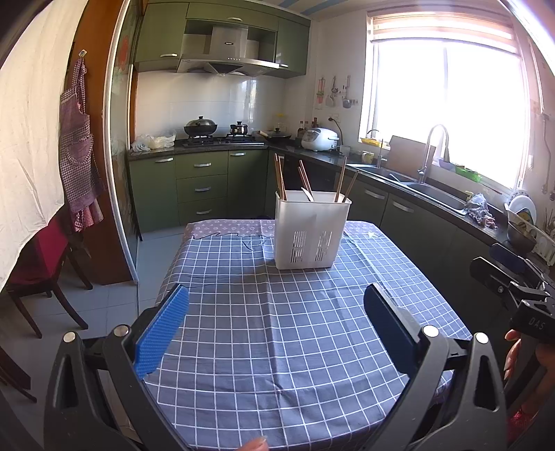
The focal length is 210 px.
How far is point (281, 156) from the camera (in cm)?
179.3
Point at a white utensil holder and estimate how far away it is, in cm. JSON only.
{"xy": [310, 231], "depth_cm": 41.4}
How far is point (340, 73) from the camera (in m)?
1.606
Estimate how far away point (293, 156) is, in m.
1.627
